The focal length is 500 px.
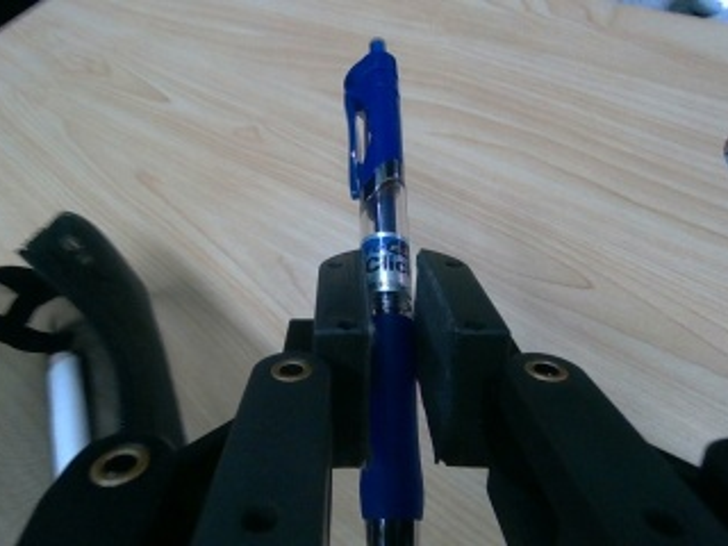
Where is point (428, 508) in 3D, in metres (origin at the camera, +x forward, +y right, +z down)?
(0.169, 0.022, 0.080)

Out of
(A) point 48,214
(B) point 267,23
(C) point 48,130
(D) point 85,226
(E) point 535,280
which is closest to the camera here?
(D) point 85,226

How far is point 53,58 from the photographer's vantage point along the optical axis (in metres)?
0.38

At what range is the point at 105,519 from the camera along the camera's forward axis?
5.0 cm

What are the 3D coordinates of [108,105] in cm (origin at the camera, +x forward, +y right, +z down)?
(32.8, -17.5, -11.4)

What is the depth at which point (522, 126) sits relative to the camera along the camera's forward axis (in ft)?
0.85

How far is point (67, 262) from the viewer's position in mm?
167

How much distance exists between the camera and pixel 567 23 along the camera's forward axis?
29.7 cm

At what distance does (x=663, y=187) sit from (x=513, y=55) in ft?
0.39

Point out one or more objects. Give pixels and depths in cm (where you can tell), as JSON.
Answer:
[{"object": "pencil case", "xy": [92, 308], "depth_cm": 15.1}, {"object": "blue click pen", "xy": [381, 180]}]

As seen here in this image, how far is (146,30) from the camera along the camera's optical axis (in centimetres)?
37.4

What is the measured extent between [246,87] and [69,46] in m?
0.18

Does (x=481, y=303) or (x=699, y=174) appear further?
(x=699, y=174)

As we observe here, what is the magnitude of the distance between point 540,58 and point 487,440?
267mm

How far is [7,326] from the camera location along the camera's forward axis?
0.678 feet

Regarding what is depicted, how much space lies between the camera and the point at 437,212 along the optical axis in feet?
0.78

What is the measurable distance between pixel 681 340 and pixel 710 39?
184 mm

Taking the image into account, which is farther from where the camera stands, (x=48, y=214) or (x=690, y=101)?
(x=48, y=214)
